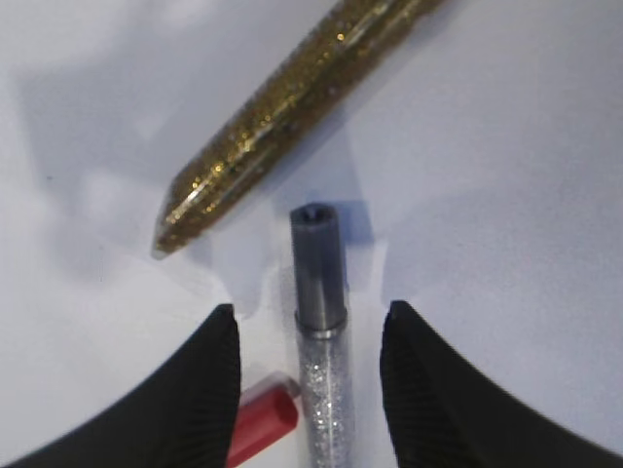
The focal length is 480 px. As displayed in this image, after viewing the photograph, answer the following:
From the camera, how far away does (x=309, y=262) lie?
111mm

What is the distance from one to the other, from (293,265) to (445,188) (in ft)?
0.142

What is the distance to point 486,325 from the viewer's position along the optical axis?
0.447 ft

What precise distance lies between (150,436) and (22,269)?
0.269ft

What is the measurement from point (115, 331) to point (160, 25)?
8.4 centimetres

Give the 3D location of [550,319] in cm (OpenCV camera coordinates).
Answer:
(6.7, 2.9, 13.5)

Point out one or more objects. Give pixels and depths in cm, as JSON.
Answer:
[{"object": "silver glitter glue", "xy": [321, 322], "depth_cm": 11.8}, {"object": "gold glue", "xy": [281, 108], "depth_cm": 9.4}, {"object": "red glue", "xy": [260, 423], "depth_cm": 14.0}]

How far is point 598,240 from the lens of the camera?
123 mm

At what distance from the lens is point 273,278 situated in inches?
5.04

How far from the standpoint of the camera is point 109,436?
0.218 ft

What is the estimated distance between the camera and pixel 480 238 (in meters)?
0.123

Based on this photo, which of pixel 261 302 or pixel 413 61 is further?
pixel 261 302

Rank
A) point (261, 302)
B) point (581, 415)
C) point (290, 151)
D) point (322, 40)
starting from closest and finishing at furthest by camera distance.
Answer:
point (322, 40) → point (290, 151) → point (261, 302) → point (581, 415)

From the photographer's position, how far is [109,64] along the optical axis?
0.335 feet

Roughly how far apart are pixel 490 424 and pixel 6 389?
0.144m

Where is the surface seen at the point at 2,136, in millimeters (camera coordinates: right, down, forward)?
(-71, -18, 109)

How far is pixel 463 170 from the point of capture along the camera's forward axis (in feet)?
0.373

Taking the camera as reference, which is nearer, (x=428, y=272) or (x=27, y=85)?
(x=27, y=85)
